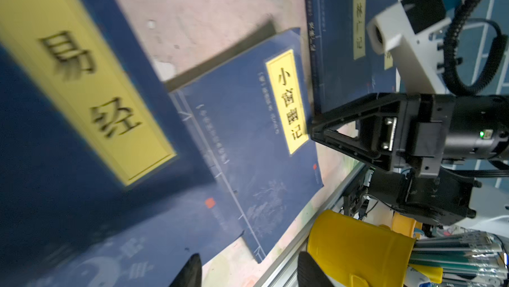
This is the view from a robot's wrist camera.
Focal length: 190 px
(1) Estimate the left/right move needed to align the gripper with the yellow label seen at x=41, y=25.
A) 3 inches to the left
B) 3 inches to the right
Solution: A) 3 inches to the left
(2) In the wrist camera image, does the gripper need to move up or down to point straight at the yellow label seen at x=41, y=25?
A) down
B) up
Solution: B) up
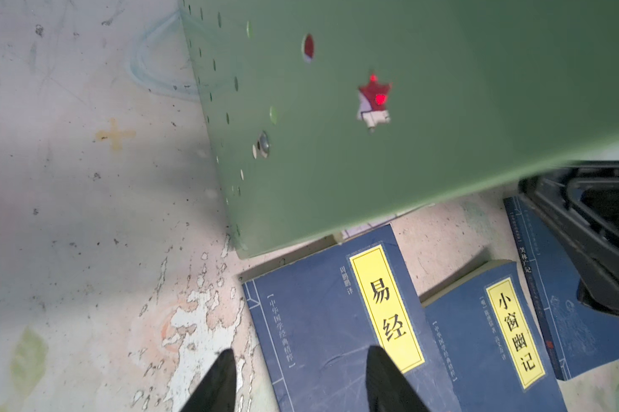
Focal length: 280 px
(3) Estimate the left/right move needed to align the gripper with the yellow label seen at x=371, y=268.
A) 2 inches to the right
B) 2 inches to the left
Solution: A) 2 inches to the right
